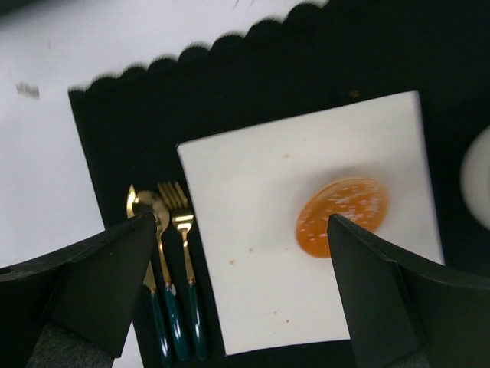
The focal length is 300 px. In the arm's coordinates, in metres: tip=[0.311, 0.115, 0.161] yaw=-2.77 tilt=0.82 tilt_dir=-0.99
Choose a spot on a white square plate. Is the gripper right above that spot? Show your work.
White square plate: at (253, 176)
Where the gripper would land: (278, 191)
Error right in the picture ≈ -0.024 m
Error up in the picture ≈ 0.014 m
Picture right, in the arm's axes = (cos(yaw), sin(yaw)) = (cos(-2.77), sin(-2.77)) = (-0.932, -0.363)
Picture up, in the arm's axes = (-sin(yaw), cos(yaw)) = (0.363, -0.932)
Move = error right · picture right + error up · picture up = -0.024 · (-0.932, -0.363) + 0.014 · (0.363, -0.932) = (0.027, -0.004) m
Target = tip + move = (0.311, 0.115) + (0.027, -0.004) = (0.338, 0.111) m
Length of the move = √(0.027² + (-0.004)²) = 0.027 m
Lined up (within 0.02 m)? 0.027 ≥ 0.02, so no
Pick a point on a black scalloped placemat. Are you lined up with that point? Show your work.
Black scalloped placemat: at (347, 51)
Where the gripper would land: (278, 191)
Error right in the picture ≈ 0.060 m
Error up in the picture ≈ 0.127 m
Picture right, in the arm's axes = (cos(yaw), sin(yaw)) = (cos(-2.77), sin(-2.77)) = (-0.932, -0.363)
Picture up, in the arm's axes = (-sin(yaw), cos(yaw)) = (0.363, -0.932)
Move = error right · picture right + error up · picture up = 0.060 · (-0.932, -0.363) + 0.127 · (0.363, -0.932) = (-0.010, -0.140) m
Target = tip + move = (0.311, 0.115) + (-0.010, -0.140) = (0.301, -0.025) m
Length of the move = √((-0.010)² + (-0.140)²) = 0.140 m
Lined up (within 0.02 m)? 0.140 ≥ 0.02, so no
